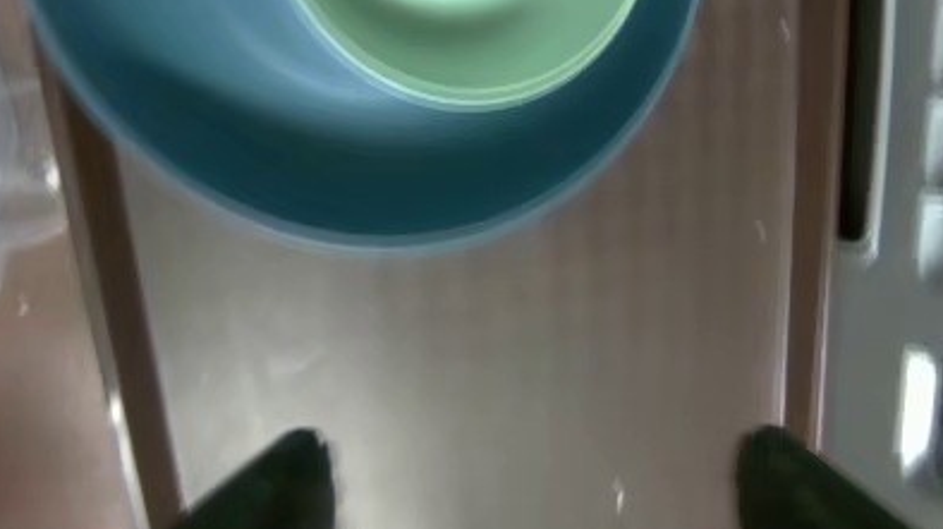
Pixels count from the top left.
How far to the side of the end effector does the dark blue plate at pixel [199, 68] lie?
Left by 10.3 cm
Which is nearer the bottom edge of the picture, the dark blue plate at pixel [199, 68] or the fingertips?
The fingertips
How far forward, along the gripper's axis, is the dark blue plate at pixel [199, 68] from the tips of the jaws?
About 16.7 cm
